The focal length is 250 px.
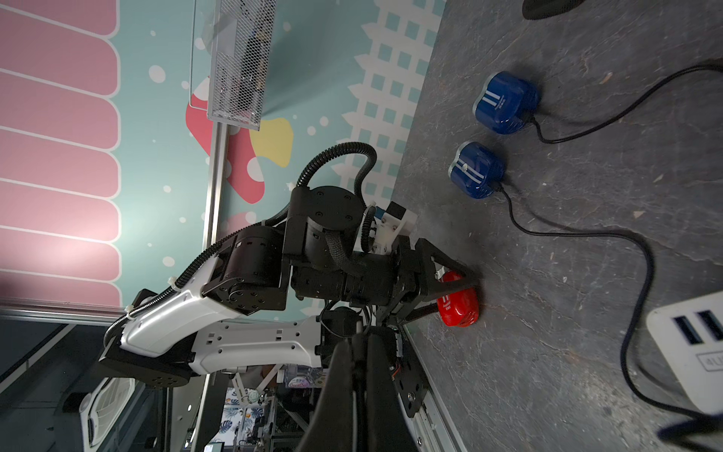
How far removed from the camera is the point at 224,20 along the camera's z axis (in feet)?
1.283

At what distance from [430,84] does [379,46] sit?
16.9cm

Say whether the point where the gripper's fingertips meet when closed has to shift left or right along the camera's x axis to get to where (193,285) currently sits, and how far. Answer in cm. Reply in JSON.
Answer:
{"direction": "left", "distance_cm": 18.1}

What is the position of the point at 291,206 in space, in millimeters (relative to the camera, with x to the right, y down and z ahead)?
(-58, -11, 228)

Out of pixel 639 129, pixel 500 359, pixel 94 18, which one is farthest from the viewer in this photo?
pixel 94 18

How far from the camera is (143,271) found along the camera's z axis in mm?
664

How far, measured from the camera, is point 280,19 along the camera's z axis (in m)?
0.541

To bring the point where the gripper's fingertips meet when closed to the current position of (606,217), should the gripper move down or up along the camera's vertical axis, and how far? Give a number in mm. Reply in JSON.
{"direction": "up", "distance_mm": 52}

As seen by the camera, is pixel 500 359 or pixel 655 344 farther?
pixel 500 359

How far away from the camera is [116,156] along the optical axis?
0.571 metres

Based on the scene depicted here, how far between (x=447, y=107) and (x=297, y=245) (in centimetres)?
36.6

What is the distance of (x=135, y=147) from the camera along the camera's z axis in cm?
57.2

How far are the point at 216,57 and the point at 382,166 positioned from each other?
42.2 centimetres

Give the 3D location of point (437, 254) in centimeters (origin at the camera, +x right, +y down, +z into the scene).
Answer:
(9.5, 3.8, 29.1)

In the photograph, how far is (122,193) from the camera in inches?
23.49

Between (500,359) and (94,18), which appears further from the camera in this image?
(94,18)

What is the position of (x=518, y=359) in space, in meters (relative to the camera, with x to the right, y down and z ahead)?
(0.158, 0.127, 0.245)

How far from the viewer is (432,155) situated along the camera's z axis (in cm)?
46.9

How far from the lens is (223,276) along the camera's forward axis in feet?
0.818

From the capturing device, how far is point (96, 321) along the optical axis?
25.86 inches

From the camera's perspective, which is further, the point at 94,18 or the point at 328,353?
the point at 94,18

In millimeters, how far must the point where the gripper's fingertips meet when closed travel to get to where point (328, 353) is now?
330

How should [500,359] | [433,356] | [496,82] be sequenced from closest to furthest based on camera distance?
[500,359]
[496,82]
[433,356]

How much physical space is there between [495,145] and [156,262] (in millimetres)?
802

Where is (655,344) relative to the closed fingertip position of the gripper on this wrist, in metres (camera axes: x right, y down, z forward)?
(0.190, 0.024, 0.065)

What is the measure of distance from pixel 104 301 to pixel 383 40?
94.9 cm

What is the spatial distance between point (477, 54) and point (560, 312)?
35.5cm
